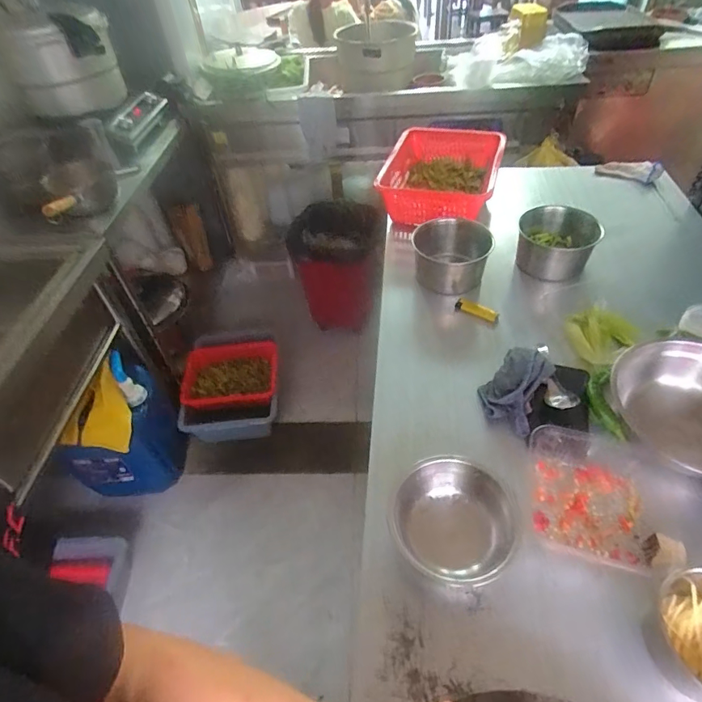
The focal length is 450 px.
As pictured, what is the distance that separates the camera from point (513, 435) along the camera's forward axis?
25.50 inches

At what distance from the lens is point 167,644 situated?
29.6 centimetres

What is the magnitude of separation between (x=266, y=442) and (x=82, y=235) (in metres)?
0.83

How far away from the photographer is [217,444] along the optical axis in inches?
60.34

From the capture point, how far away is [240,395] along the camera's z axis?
4.949ft

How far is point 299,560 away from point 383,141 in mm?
1380

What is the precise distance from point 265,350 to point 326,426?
352 millimetres

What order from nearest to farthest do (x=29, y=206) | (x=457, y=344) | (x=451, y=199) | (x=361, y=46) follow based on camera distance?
(x=457, y=344), (x=451, y=199), (x=29, y=206), (x=361, y=46)

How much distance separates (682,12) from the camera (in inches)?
62.85

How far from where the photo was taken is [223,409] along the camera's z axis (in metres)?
1.50

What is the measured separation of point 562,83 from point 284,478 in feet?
5.15

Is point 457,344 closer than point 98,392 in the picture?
Yes

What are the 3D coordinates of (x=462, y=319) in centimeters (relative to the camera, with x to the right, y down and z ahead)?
(19.9, -5.7, 81.5)

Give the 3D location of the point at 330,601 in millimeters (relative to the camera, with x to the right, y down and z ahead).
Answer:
(-59, 713, 1295)

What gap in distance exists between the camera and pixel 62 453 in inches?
50.79

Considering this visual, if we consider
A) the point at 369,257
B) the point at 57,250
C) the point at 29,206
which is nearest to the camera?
the point at 57,250

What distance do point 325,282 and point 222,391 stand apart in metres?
0.65

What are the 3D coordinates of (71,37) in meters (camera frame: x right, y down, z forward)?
(-0.774, -0.868, 1.258)

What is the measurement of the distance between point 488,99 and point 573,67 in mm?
277

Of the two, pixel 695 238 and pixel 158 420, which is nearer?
pixel 695 238

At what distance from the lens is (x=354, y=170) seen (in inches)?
67.42

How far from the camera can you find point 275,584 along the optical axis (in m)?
1.34

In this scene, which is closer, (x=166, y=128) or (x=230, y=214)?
(x=166, y=128)
